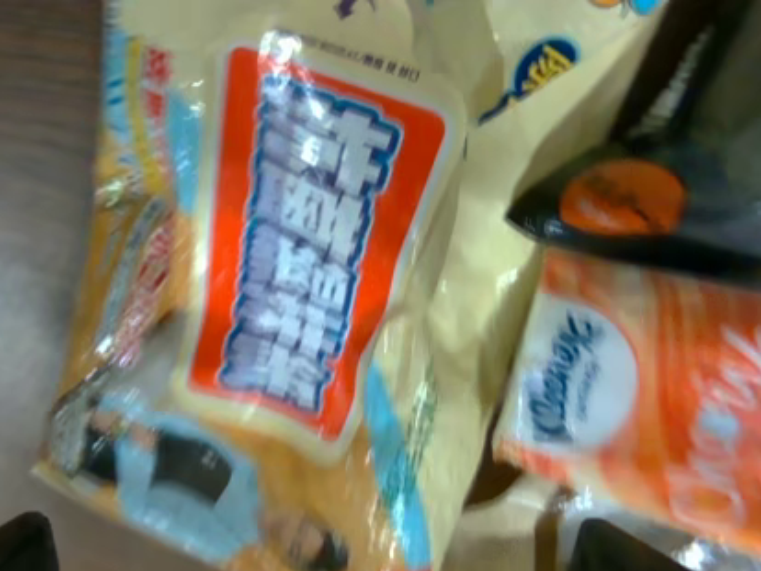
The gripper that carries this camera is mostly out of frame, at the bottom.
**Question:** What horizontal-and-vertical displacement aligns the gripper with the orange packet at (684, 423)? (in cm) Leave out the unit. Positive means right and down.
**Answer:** (7.4, -0.6)

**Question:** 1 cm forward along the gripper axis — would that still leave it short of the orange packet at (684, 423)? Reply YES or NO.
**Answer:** YES.

